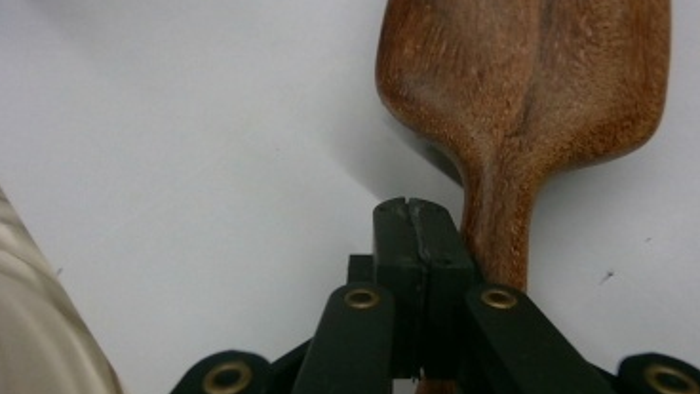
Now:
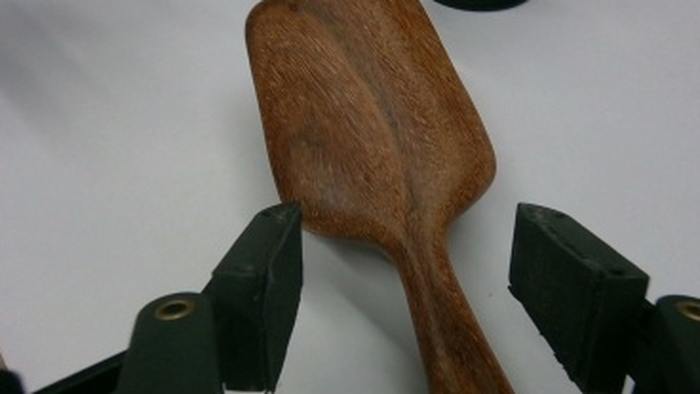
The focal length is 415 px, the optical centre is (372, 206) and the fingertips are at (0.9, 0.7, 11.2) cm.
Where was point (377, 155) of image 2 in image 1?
[507, 51]
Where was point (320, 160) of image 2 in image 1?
[437, 33]
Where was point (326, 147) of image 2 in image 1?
[451, 20]
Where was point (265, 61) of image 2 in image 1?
out of view
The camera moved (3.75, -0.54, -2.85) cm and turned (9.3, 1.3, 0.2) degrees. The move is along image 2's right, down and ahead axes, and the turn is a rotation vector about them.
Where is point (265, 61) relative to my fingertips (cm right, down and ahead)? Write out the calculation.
Match in image 1: out of view, so can't triangulate
Depth ~ 16.5 cm
Right of the camera = (x - centre x) * depth / focal length = (265 - 372) * 16.5 / 415 = -4.3 cm
Down from the camera = (y - centre y) * depth / focal length = (61 - 206) * 16.5 / 415 = -5.8 cm
From the fingertips = (right, down, depth) - fingertips = (-4.3, -5.8, 16.5) - (0.9, 0.7, 11.2) = (-5.2, -6.5, 5.3) cm
Would the fingertips close on that exact spot? no
